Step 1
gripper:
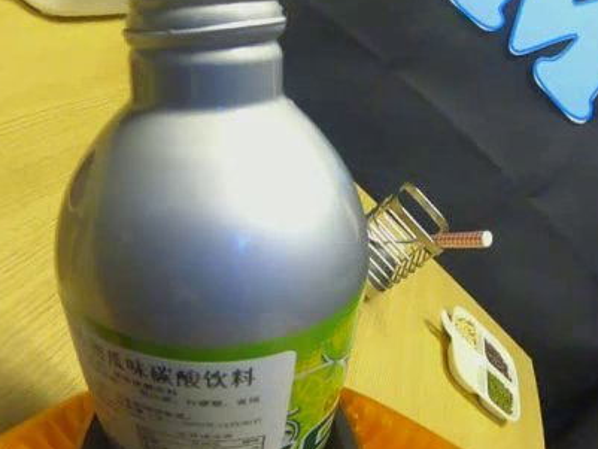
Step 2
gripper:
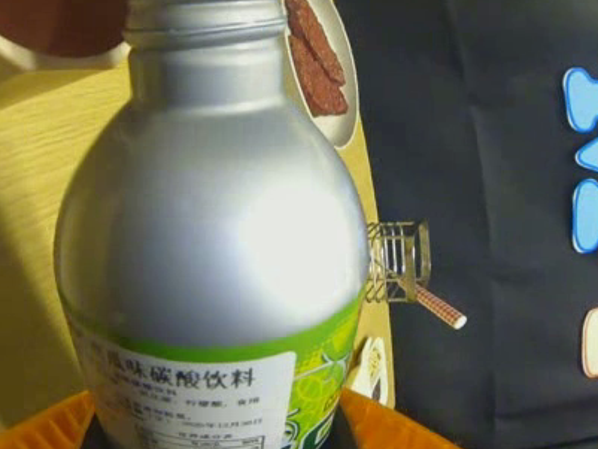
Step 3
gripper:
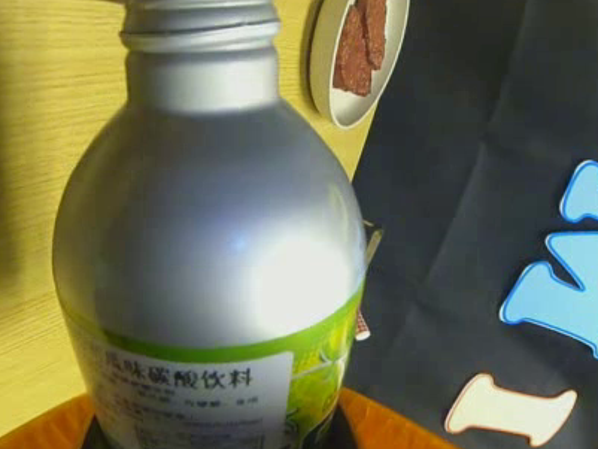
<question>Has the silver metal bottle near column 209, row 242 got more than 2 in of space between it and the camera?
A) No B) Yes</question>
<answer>B) Yes</answer>
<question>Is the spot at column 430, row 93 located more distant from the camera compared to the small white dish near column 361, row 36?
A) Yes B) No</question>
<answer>A) Yes</answer>
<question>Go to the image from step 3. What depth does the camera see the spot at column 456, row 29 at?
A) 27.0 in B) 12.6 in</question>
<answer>A) 27.0 in</answer>
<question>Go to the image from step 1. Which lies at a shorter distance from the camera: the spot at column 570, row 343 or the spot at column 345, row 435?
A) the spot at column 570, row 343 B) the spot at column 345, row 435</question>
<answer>B) the spot at column 345, row 435</answer>
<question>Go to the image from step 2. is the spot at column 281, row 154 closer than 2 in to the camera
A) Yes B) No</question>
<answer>B) No</answer>
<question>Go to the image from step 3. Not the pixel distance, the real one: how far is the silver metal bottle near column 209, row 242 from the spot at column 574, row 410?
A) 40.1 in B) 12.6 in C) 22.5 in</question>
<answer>A) 40.1 in</answer>
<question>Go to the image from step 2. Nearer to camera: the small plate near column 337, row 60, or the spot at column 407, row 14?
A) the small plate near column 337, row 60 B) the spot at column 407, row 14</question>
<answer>A) the small plate near column 337, row 60</answer>
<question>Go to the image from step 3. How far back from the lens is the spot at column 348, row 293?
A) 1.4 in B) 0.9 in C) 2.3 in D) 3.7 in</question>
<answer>D) 3.7 in</answer>
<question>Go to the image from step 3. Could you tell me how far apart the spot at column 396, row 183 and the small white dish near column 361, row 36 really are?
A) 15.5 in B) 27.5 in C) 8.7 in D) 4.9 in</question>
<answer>A) 15.5 in</answer>
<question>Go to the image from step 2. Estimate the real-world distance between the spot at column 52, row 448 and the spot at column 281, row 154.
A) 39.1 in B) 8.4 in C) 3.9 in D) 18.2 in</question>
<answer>C) 3.9 in</answer>
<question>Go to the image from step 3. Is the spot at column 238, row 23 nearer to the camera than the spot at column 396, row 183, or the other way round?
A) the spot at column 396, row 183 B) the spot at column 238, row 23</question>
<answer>B) the spot at column 238, row 23</answer>
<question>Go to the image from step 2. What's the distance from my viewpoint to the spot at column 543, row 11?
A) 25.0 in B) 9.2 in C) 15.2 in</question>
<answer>A) 25.0 in</answer>
